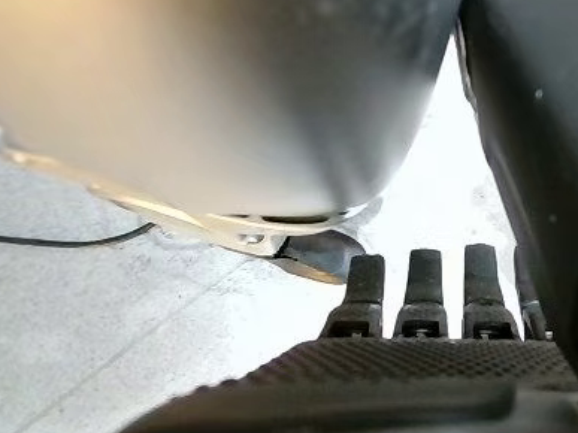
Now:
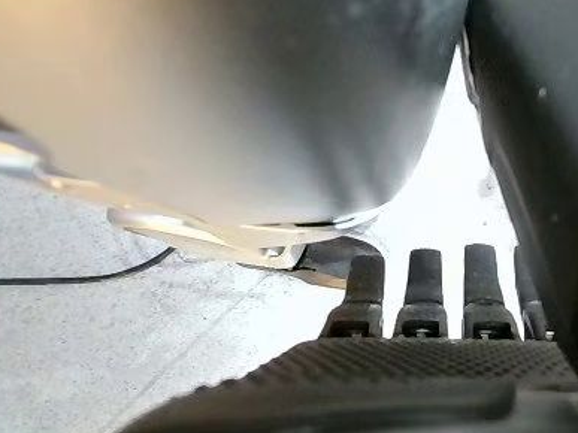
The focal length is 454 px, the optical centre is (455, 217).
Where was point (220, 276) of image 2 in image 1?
[200, 256]
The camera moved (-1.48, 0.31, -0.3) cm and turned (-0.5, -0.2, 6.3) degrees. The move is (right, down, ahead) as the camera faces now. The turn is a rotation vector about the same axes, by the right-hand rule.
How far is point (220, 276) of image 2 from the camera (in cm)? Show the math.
Same point in image 1: (200, 256)
Lens distortion: small
Corrected for the turn = (200, 256) rotated by (0.5, 0.2, -6.3) degrees = (208, 280)
Shift in x = 208 − 220 = -12 px
Pixels from centre = 208 − 455 = -247 px
Depth = (focal length × move right − pixels from centre × move ahead) ÷ shift = (454 × (-1.48) − (-247) × (-0.3)) ÷ (-12) = (-671.92 − 74.1) ÷ (-12) = -746.02 ÷ (-12) = 62.2 cm
